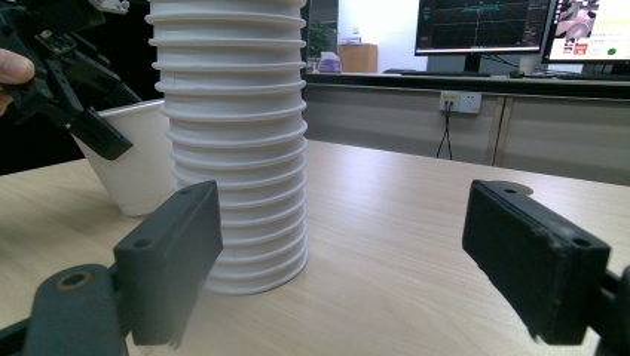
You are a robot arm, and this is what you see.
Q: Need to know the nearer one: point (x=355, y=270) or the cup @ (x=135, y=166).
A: point (x=355, y=270)
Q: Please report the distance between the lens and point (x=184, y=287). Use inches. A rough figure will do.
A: 3 inches
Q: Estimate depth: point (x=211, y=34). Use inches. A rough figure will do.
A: 6 inches
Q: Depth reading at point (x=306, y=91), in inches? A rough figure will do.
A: 71 inches
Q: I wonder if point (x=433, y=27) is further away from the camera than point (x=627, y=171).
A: yes
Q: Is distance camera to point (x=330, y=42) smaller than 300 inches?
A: yes
